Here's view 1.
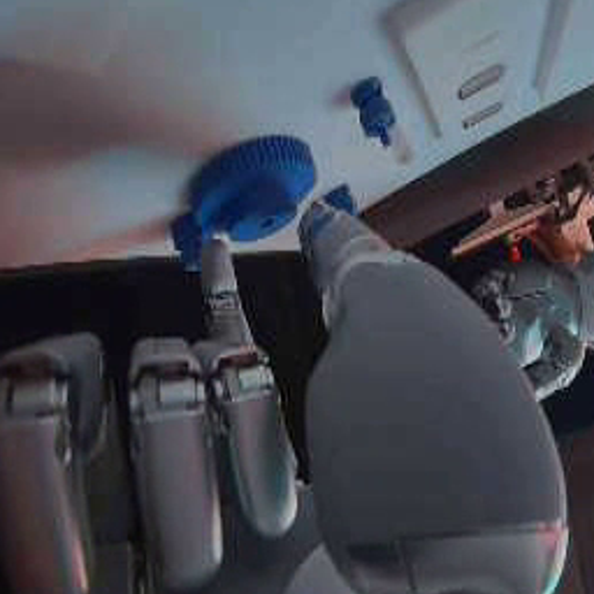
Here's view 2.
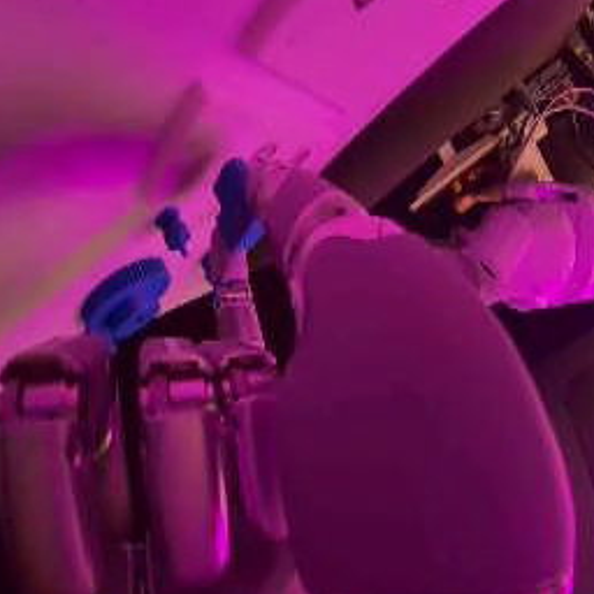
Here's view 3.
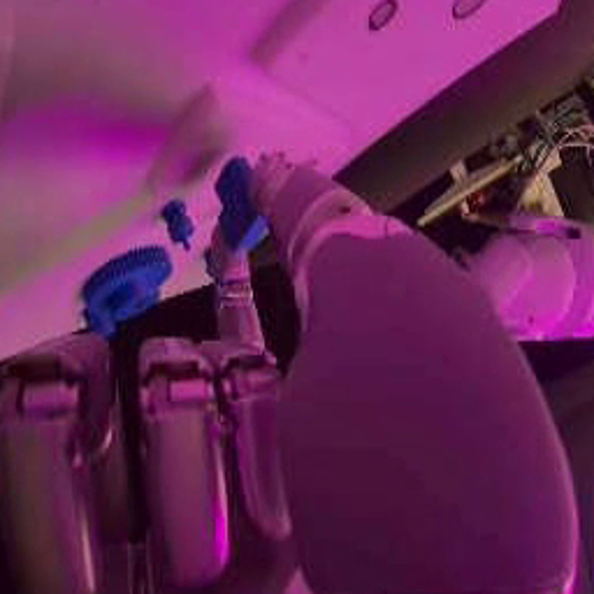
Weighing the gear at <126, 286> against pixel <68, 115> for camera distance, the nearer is pixel <68, 115>.
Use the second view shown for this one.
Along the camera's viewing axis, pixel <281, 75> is 11.7cm out.
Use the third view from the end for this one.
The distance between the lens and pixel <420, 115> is 14.4cm.
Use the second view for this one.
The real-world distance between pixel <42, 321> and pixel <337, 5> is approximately 18.8cm.
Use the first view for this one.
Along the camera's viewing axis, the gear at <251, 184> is 12.8cm out.
